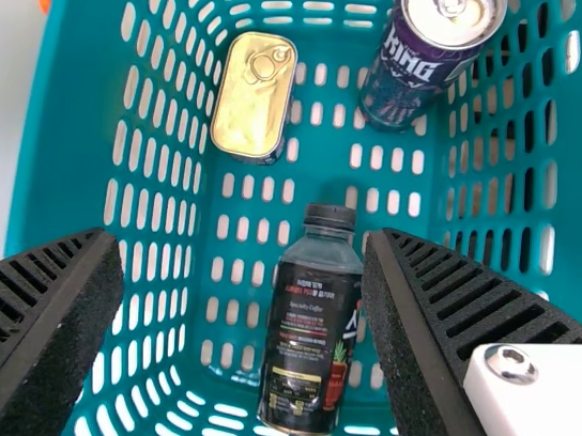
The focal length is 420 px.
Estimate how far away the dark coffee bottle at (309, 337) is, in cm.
29.5
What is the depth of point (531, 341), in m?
0.075
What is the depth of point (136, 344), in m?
0.276
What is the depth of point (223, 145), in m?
0.329
